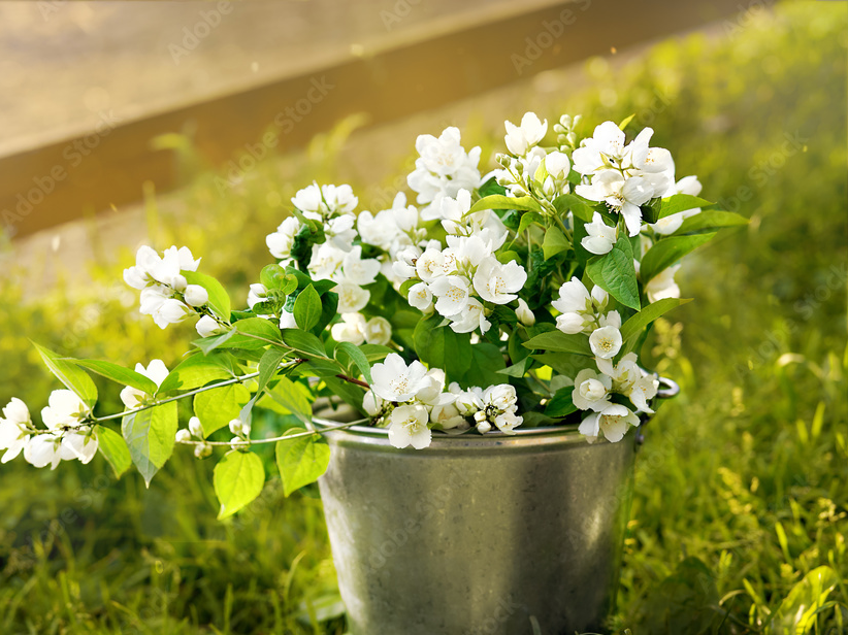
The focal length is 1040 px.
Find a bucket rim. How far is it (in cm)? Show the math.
Pixel: (466, 436)
Edge pixels: (327, 433), (680, 390)
Apparent size = √((680 − 327)² + (433 − 390)²) = 356 px
True size ≈ 19.9 cm
Depth = focal length × true size ÷ apparent size = 1040 × 19.9 ÷ 356 = 58.1 cm
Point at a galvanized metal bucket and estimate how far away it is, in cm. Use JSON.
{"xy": [467, 562], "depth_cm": 60.8}
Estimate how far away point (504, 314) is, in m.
0.57
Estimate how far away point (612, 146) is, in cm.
52.5
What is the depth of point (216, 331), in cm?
55.2
